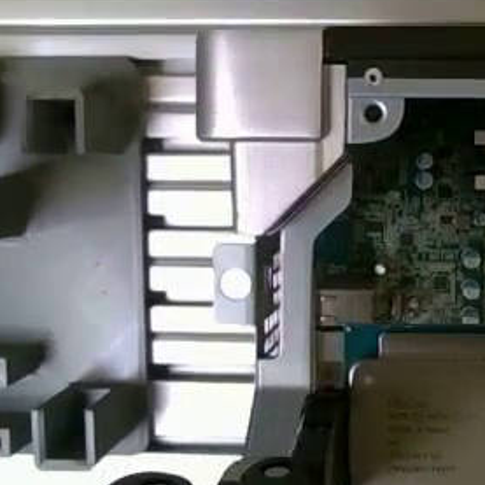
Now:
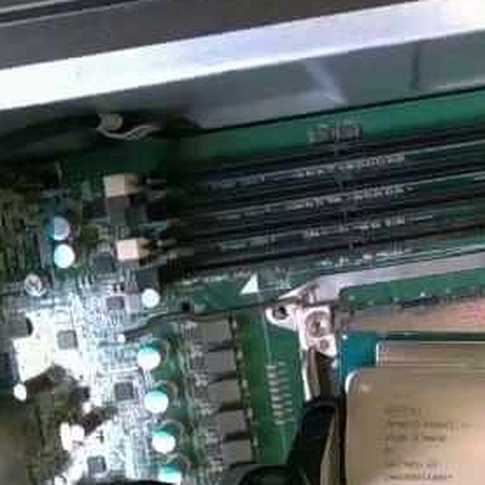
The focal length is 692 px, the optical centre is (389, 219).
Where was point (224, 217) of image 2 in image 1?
out of view
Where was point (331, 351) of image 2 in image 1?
out of view
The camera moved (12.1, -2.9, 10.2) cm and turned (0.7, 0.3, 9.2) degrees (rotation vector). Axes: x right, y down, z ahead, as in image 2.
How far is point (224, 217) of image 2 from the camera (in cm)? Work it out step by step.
In image 1: out of view, so can't triangulate
Estimated depth ~ 23.4 cm
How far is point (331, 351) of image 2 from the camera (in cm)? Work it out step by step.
In image 1: out of view, so can't triangulate
Estimated depth ~ 23.3 cm
